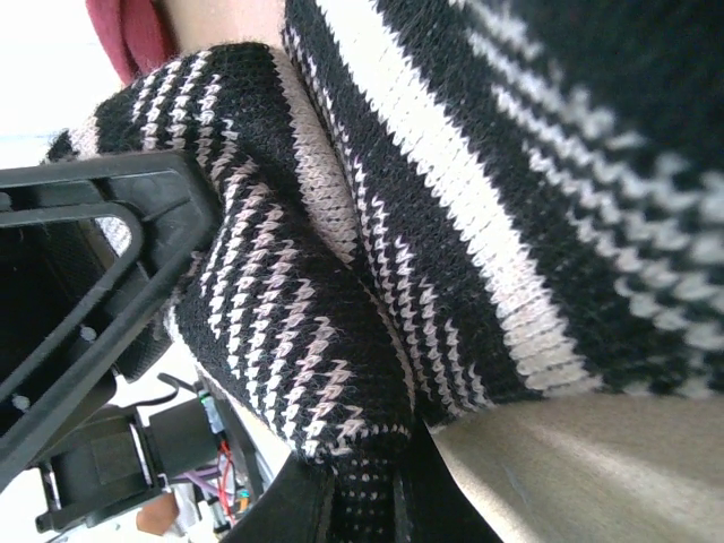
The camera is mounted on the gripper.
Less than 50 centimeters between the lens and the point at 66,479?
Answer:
Yes
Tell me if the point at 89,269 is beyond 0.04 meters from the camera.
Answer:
Yes
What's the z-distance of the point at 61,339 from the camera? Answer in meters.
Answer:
About 0.076 meters from the camera.
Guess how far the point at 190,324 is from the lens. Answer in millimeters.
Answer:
Estimated at 79 millimeters.
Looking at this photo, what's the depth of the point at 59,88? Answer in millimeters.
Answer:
Maybe 531 millimeters.
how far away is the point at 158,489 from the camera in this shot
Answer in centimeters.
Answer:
39.2 centimeters.
